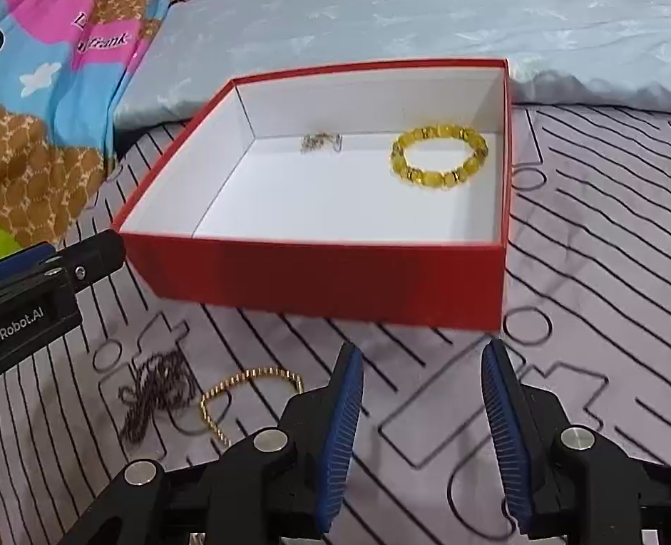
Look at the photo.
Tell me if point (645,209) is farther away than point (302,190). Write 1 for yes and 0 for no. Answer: 0
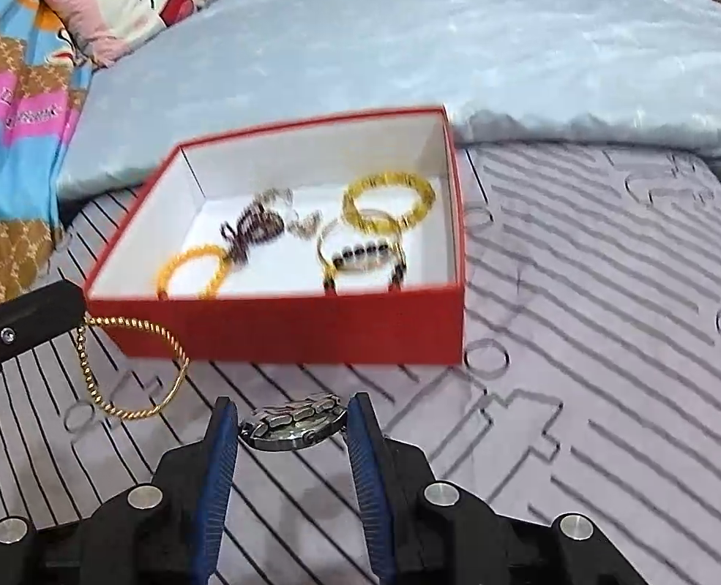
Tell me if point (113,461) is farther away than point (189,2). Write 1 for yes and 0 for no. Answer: 0
